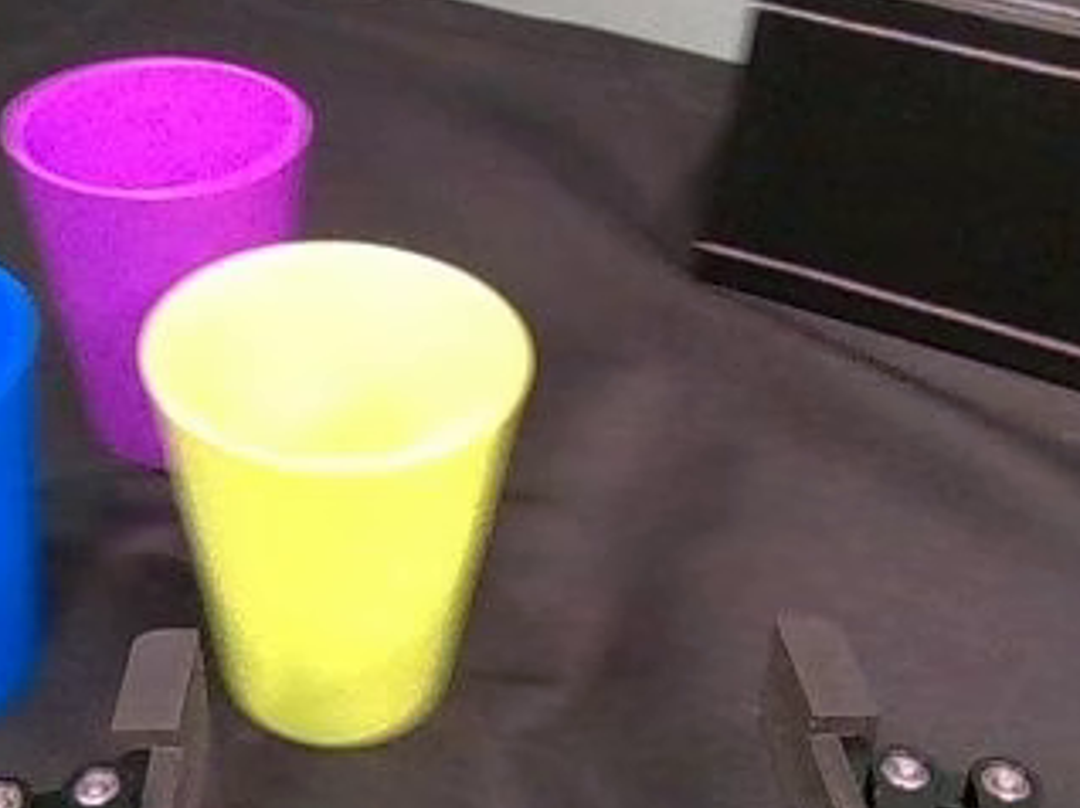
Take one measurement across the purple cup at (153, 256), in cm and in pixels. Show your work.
True span ≈ 5.6 cm
Edges: (49, 288), (296, 213)
Span in the image = √((296 - 49)² + (288 - 213)²) = 258 px
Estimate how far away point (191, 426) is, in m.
0.208
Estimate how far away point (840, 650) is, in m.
0.176
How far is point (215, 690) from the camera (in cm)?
27.0
